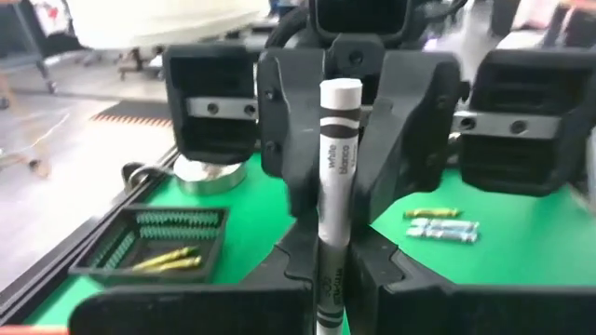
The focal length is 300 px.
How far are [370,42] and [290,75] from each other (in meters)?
0.04

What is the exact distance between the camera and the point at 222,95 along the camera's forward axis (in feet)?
0.50

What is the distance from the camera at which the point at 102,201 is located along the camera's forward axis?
187.8 cm

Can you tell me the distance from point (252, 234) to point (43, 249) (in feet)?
5.61

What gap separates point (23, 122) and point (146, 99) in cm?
111.0

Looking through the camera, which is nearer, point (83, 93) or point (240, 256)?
point (240, 256)

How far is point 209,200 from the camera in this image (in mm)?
515

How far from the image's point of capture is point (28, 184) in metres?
2.04

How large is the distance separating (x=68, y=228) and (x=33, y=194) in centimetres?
53.9

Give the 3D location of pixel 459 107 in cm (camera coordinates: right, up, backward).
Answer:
(7.4, 2.9, -13.9)

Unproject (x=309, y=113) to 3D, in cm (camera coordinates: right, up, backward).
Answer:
(0.3, 2.0, -10.8)

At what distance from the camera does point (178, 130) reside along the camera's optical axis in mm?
158

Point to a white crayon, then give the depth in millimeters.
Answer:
[337, 167], 75 millimeters

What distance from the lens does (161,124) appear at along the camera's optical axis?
2.78m

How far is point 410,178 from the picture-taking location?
0.435 ft

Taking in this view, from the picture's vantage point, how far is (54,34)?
427.5cm

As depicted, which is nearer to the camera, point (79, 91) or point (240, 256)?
point (240, 256)

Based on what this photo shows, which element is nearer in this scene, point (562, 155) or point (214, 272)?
point (562, 155)
